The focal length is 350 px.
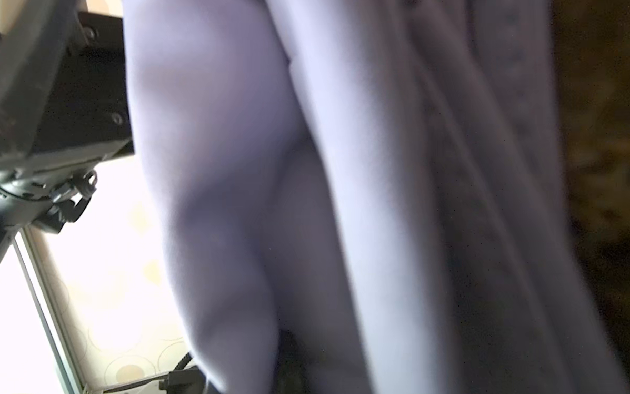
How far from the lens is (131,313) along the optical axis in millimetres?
679

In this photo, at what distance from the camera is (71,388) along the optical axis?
2.224 feet

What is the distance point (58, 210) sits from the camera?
20.3 cm

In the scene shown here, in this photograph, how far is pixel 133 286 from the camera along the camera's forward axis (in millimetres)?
658

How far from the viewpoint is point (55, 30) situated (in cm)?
7.9

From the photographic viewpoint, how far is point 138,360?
0.725 metres

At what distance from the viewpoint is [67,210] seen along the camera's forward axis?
0.676 ft

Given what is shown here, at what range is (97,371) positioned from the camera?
0.704 m

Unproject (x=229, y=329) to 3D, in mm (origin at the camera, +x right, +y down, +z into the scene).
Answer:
(-19, 26, 78)

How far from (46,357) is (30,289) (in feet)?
0.519

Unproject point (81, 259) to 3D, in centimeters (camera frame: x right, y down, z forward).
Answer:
(-42.9, 10.7, 60.4)

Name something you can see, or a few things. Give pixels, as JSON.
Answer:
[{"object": "cloth", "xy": [356, 143]}]
